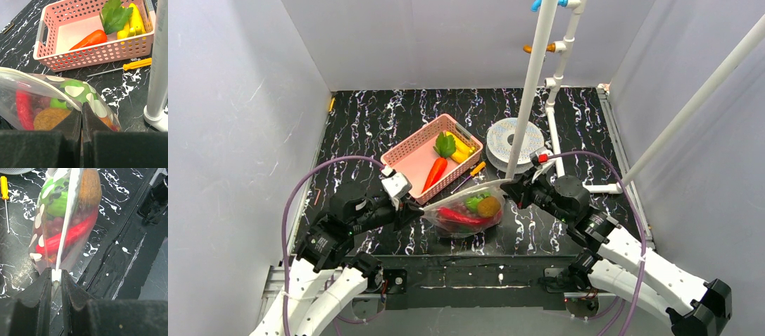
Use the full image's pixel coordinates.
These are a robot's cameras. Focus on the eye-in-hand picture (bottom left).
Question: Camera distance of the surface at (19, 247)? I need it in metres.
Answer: ~0.352m

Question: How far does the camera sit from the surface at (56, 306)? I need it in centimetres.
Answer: ~34.0cm

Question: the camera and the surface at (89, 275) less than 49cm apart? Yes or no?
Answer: Yes

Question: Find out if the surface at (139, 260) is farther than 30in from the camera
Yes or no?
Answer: No

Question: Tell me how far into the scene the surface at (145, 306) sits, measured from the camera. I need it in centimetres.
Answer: ~3.5cm

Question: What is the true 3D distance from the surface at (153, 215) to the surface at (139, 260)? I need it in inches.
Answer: ~6.0in

